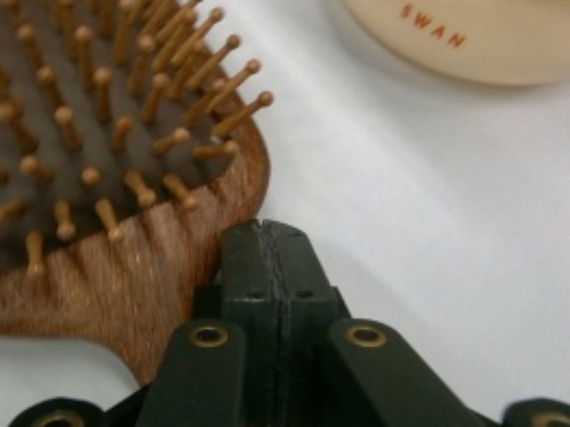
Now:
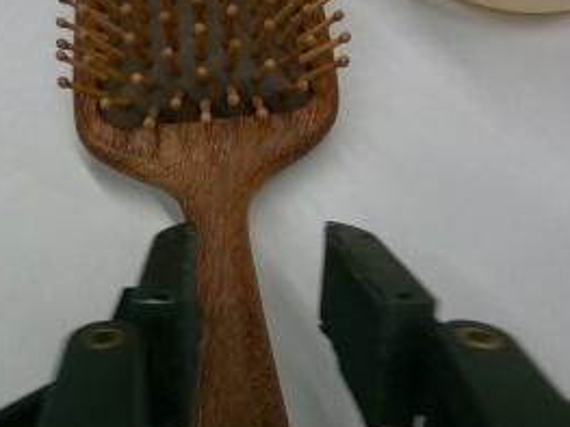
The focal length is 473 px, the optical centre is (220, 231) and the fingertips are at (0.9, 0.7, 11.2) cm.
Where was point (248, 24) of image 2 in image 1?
[124, 85]
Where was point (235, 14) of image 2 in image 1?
[107, 79]
